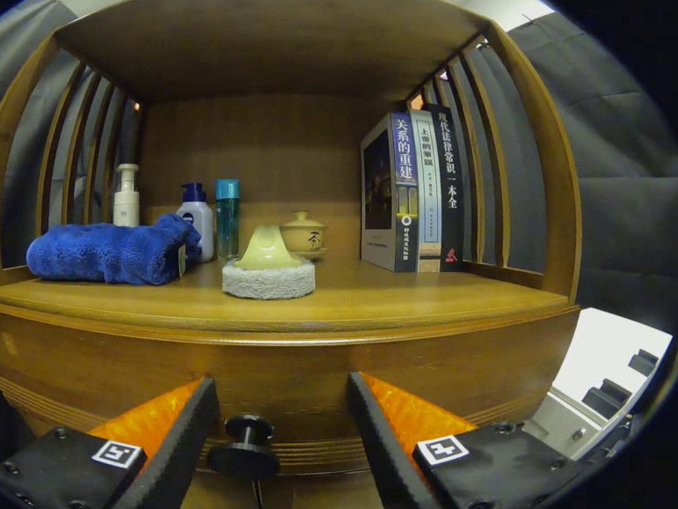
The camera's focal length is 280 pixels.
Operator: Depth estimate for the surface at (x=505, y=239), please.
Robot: 0.289 m
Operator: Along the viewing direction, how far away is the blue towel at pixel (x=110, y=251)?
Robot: 0.206 m
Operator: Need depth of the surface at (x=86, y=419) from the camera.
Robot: 0.113 m
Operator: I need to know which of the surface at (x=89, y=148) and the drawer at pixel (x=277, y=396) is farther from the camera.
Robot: The surface at (x=89, y=148)
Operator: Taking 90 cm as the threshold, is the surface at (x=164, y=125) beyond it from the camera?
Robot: No
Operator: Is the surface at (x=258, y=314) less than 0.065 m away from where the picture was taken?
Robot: No
